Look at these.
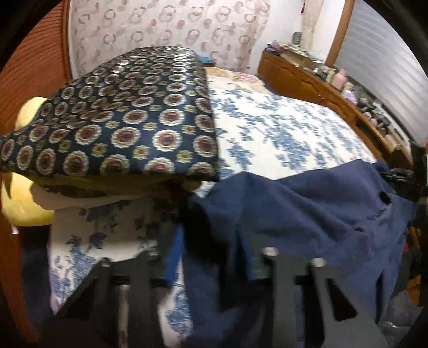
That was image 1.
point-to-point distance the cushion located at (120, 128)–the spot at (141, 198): 2.9 inches
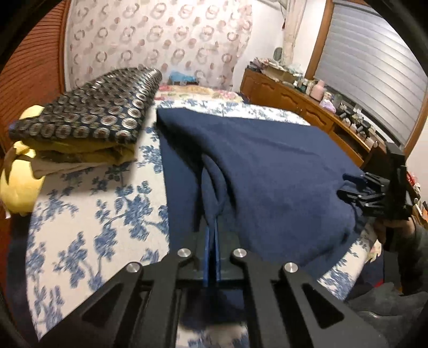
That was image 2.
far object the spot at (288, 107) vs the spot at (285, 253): the spot at (288, 107)
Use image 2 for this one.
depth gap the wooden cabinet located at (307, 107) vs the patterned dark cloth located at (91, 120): 43.9 inches
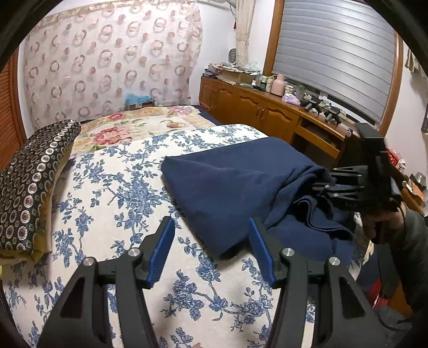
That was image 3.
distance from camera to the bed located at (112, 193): 8.8 inches
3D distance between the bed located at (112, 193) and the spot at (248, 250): 8.4 inches
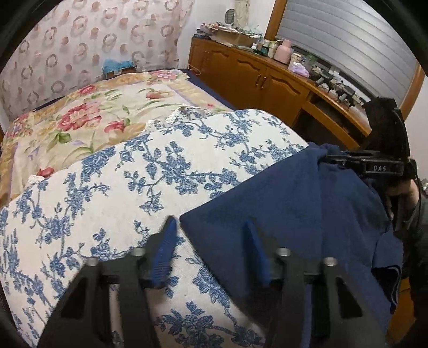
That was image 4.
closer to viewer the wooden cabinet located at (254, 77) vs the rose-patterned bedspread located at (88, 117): the rose-patterned bedspread
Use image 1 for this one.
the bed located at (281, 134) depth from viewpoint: 9.6 inches
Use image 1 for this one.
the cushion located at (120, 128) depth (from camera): 3.2 inches
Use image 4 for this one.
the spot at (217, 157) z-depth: 7.2 inches
